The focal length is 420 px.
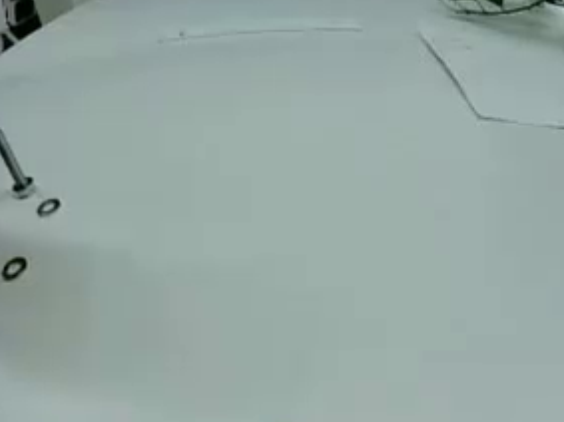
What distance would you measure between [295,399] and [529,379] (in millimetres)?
113

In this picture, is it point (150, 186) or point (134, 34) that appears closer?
point (150, 186)

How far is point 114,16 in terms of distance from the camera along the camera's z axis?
794 millimetres

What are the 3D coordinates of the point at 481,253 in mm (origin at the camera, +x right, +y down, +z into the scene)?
(116, 21, 223)

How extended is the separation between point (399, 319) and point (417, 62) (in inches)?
13.55

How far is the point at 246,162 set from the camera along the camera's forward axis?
0.989 feet

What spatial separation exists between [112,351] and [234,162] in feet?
0.540

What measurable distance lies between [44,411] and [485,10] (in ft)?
2.555

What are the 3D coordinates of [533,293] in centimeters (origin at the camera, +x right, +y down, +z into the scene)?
(14.1, 4.0, 19.9)

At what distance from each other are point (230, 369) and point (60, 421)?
0.082 m

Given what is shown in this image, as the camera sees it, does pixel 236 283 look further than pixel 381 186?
No

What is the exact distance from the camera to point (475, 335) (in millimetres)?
183

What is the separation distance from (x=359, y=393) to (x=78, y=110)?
0.401 metres

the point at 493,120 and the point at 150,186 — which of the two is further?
the point at 493,120

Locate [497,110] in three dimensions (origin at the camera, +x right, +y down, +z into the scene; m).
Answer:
(0.206, -0.096, 0.352)

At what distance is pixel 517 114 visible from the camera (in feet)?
1.143

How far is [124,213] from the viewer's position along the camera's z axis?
10.44 inches

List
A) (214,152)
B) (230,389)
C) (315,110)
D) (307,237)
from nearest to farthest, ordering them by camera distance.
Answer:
(230,389), (307,237), (214,152), (315,110)

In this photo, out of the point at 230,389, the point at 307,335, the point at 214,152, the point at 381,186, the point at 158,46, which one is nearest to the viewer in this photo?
the point at 230,389

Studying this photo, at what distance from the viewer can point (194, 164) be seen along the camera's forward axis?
0.996ft

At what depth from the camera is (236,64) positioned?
1.507 feet

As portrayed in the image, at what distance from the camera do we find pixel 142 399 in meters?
0.164

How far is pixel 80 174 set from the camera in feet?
1.020
